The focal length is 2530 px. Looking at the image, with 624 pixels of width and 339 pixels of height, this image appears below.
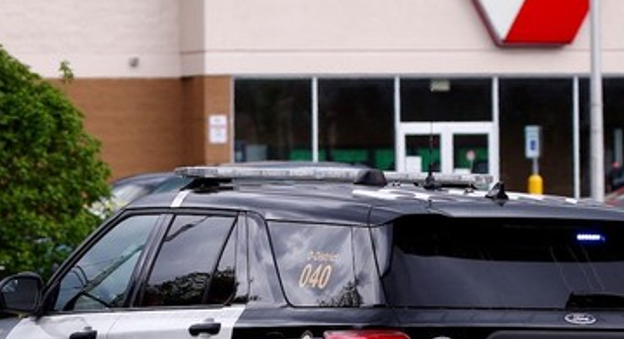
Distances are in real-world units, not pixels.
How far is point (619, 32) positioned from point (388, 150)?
15.0 ft

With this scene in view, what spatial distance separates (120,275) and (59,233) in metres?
8.74

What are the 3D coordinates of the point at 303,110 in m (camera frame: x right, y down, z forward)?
(-0.15, -1.02, 43.84)

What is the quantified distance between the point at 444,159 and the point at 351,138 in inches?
65.3

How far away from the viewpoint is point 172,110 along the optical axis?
4373 centimetres

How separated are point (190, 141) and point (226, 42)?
6.10 ft

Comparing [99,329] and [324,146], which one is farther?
[324,146]

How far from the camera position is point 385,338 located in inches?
357

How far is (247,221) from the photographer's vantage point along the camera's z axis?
33.1 ft

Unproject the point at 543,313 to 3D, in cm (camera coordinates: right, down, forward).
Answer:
(85, 53, 927)

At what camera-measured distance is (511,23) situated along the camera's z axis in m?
43.8

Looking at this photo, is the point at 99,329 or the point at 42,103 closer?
the point at 99,329

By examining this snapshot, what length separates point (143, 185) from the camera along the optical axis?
29403 mm

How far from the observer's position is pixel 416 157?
43386 millimetres

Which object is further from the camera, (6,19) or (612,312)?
(6,19)

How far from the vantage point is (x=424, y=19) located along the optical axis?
43.6m

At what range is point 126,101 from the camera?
43.4m

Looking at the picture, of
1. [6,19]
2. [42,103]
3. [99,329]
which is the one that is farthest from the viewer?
[6,19]

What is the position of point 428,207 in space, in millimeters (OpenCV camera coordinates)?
(436, 143, 9477)

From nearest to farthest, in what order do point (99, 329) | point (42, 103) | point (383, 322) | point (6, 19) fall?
point (383, 322) < point (99, 329) < point (42, 103) < point (6, 19)

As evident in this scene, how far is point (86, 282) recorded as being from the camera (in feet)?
36.7

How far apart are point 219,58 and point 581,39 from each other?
6.47 meters

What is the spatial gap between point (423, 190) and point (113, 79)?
33150mm
